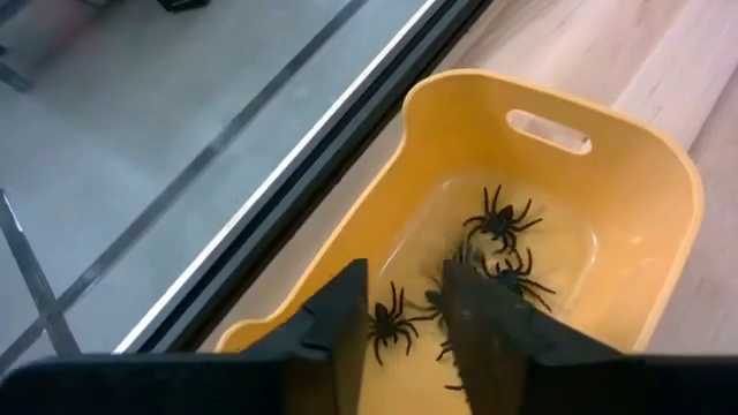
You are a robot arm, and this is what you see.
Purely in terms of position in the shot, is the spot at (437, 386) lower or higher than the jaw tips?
Lower
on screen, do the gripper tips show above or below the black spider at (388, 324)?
Above
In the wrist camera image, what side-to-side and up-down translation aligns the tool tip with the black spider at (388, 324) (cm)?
0.3 centimeters left, 4.8 centimeters down
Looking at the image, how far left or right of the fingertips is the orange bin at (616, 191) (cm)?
8.0 centimeters right
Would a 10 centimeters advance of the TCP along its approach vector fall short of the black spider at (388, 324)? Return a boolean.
False
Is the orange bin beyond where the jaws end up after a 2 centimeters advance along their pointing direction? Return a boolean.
True
